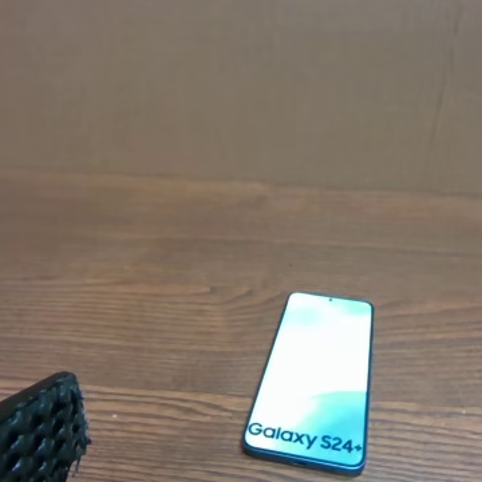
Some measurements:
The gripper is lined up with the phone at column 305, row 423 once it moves 0.2 inches to the right and 5.9 inches down.
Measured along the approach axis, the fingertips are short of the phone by 4.9 inches.
